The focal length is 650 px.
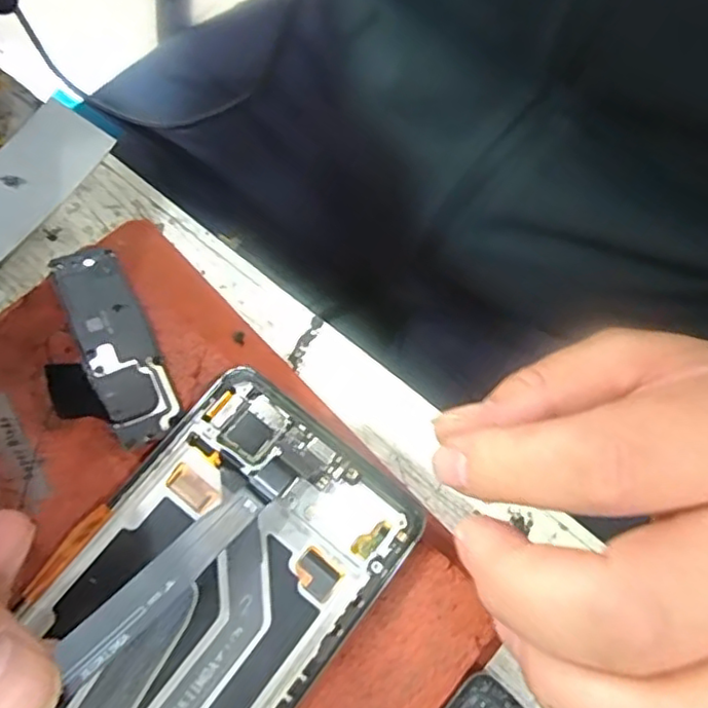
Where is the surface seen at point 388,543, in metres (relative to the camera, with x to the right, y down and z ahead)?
(0.011, 0.054, 0.190)

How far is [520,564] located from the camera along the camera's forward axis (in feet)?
0.465

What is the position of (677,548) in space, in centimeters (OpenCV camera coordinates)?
(6.6, 3.9, 12.9)

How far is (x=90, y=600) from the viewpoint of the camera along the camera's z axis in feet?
0.621

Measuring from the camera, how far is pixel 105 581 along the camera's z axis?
191mm

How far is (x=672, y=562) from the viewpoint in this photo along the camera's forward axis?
0.417ft

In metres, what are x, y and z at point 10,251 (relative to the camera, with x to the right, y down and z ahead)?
(-0.130, -0.040, 0.258)

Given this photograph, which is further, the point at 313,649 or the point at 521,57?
the point at 521,57

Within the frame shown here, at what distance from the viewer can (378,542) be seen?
190 millimetres

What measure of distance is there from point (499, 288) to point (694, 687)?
24.0 cm

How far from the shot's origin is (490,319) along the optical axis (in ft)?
1.227

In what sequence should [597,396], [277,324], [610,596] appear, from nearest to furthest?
[610,596], [597,396], [277,324]

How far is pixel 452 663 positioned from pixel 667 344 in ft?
0.357

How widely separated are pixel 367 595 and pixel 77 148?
20.7cm

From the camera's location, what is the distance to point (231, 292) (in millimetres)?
252

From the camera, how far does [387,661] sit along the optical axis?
186 millimetres

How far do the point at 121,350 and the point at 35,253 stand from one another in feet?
0.273

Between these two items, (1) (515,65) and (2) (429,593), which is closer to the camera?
(2) (429,593)

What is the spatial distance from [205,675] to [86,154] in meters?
0.199

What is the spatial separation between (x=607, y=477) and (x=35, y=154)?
9.75 inches

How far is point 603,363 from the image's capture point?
0.601 feet

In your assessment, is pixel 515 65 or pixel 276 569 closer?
pixel 276 569

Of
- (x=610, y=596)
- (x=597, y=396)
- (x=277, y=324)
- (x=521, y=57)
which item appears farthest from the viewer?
(x=277, y=324)
